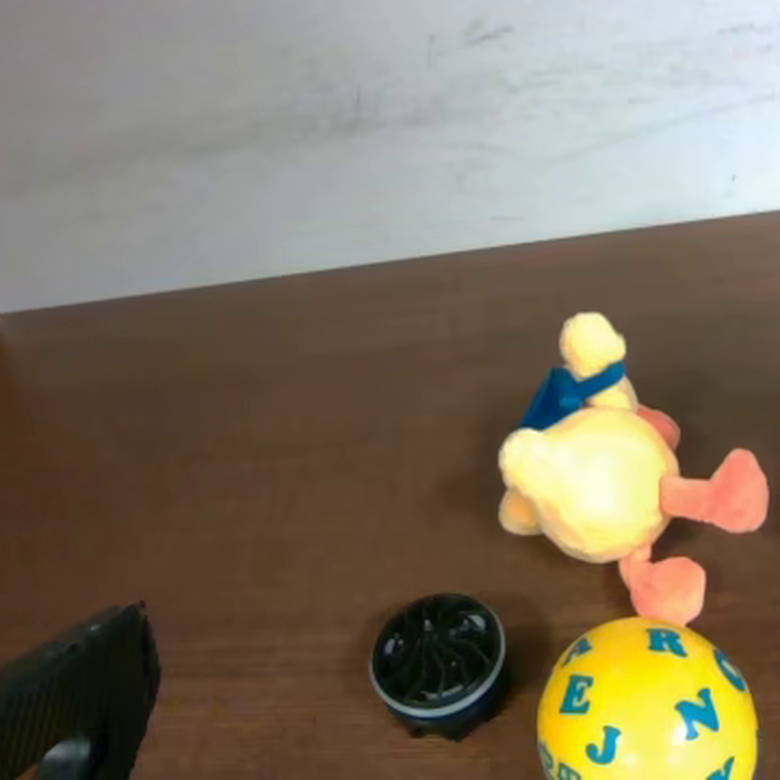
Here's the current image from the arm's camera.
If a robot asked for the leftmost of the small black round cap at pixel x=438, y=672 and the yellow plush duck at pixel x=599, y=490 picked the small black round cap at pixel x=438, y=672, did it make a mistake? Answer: No.
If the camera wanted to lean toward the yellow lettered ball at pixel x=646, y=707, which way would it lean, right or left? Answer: Right.
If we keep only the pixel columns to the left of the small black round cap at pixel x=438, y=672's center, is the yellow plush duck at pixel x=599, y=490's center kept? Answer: No.
